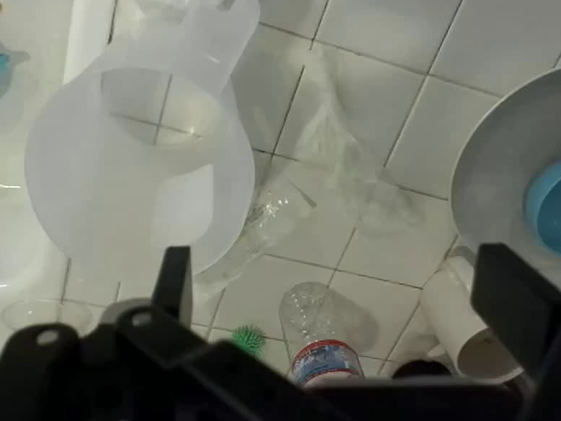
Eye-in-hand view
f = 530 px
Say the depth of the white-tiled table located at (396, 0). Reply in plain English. In camera coordinates, the white-tiled table located at (396, 0) has a depth of 19.2 inches.
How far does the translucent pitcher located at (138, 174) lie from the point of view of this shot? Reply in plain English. The estimated depth of the translucent pitcher located at (138, 174) from the camera is 20.0 inches.
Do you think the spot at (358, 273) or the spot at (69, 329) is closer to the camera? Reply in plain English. Between the spot at (358, 273) and the spot at (69, 329), the one closer to the camera is the spot at (69, 329).
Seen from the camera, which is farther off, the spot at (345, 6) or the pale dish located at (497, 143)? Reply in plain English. Ranking the spot at (345, 6) and the pale dish located at (497, 143) by depth, the farther comes out as the pale dish located at (497, 143).
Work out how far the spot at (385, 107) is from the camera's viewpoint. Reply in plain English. The spot at (385, 107) is at a depth of 20.9 inches.
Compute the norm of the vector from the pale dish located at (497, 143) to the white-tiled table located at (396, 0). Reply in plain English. The segment joining the pale dish located at (497, 143) and the white-tiled table located at (396, 0) has a length of 7.2 inches.
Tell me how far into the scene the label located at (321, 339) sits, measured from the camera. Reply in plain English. From where the picture was taken, the label located at (321, 339) is about 20.9 inches away.
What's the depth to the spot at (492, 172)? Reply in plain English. From the lens, the spot at (492, 172) is about 22.5 inches away.
